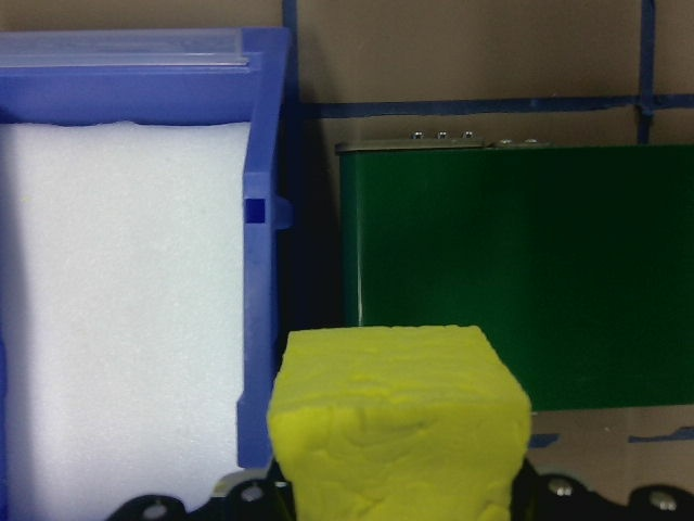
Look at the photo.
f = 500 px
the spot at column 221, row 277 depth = 312 mm.
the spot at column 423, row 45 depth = 340 mm.
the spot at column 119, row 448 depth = 318 mm.
